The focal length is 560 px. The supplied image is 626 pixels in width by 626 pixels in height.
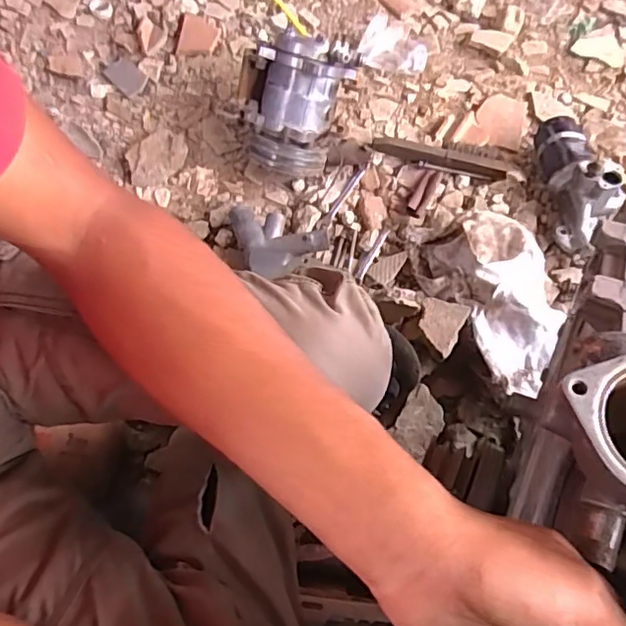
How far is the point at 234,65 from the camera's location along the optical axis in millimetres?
1061

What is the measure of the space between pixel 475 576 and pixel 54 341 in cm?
30.3

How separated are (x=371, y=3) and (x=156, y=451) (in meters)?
0.932

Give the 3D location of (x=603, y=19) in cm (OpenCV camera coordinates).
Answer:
(57.4, -58.0, 111.4)

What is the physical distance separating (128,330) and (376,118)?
840 mm

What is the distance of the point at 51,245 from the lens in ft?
0.997

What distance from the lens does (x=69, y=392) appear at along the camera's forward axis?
422 millimetres

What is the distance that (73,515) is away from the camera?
468mm

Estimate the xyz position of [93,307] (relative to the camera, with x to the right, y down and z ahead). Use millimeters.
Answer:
(-122, -3, 312)

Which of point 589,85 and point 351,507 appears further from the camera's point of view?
point 589,85

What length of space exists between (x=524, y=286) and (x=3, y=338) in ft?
2.185

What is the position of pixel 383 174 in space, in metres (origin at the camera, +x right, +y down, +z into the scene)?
(0.122, -0.240, 0.980)

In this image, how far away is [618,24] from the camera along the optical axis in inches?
43.60

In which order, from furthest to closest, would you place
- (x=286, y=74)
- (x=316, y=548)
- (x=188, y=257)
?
(x=286, y=74) → (x=316, y=548) → (x=188, y=257)

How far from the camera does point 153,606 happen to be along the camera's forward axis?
409 mm

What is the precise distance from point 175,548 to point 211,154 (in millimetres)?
718

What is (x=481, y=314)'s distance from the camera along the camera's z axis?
2.703ft

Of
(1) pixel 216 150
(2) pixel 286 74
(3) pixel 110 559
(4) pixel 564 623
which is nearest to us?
(4) pixel 564 623

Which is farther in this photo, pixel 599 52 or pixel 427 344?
pixel 599 52

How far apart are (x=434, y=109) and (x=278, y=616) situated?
895 millimetres

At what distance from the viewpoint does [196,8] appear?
109.3cm

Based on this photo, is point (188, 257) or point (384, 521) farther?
point (188, 257)

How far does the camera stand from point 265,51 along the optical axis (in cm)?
86.3
